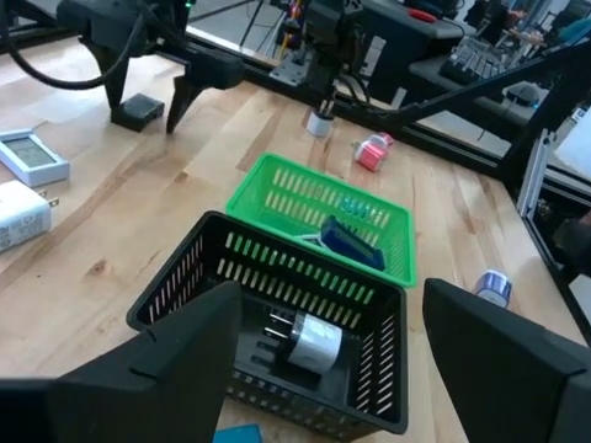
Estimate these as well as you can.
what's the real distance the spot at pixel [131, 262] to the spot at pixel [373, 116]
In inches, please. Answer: About 19.5 inches, straight-line.
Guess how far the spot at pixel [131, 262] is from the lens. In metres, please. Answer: It's 0.295 metres away.
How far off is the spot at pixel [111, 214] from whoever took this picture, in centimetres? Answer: The depth is 32.8 centimetres.
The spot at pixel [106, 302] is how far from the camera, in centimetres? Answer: About 26.3 centimetres from the camera.
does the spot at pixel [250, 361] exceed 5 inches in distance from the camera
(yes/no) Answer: yes
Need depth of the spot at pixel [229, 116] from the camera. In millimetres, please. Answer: 544 millimetres from the camera.
